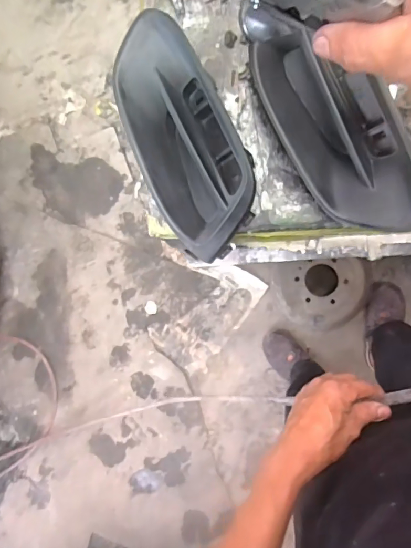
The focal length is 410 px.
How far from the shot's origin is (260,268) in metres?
1.30

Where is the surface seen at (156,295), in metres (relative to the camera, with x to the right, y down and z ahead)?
(-0.163, 0.072, 1.386)

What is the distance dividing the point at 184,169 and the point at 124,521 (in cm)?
132.8

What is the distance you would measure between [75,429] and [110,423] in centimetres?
12.7

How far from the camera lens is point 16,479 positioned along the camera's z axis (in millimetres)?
1486

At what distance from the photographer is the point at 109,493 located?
56.05 inches

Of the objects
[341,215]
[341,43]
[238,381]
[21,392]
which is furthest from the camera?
[21,392]

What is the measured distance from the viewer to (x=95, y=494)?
1.44 meters

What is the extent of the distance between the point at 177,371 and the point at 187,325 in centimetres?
16.2

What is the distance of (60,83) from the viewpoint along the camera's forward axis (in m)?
1.43

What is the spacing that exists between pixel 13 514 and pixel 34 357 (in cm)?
58.0

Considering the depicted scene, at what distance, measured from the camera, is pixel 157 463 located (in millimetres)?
1382

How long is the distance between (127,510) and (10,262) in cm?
95.5

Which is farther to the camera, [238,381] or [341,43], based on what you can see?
[238,381]

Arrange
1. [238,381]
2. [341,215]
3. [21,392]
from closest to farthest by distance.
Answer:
[341,215], [238,381], [21,392]

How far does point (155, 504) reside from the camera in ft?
4.55

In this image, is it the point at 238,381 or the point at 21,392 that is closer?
the point at 238,381

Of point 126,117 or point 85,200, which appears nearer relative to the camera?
point 126,117

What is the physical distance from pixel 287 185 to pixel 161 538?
4.375ft

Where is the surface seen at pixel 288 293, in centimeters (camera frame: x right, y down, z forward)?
(23.5, 5.6, 116.7)

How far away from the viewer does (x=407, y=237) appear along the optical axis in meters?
0.57

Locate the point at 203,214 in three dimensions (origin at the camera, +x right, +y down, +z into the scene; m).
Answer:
(-0.002, -0.080, 0.557)

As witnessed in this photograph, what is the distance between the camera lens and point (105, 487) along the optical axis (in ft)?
4.67
